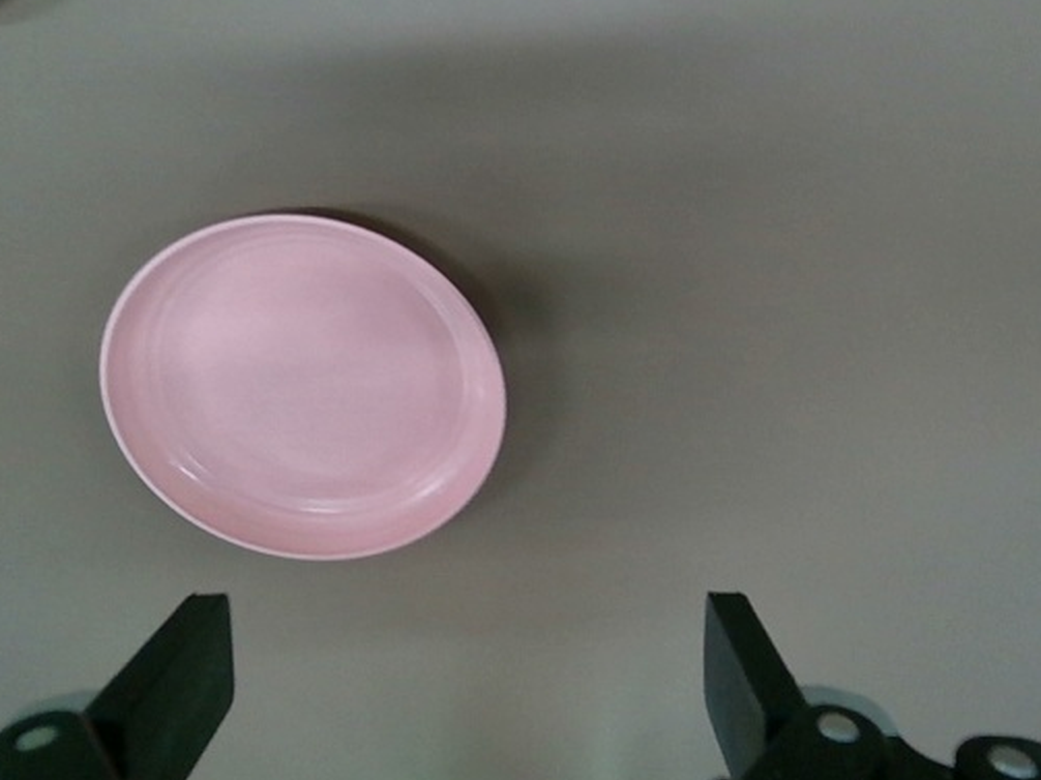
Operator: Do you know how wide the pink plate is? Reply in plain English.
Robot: roughly 19.7 cm
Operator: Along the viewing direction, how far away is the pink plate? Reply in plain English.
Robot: 42.2 cm from the camera.
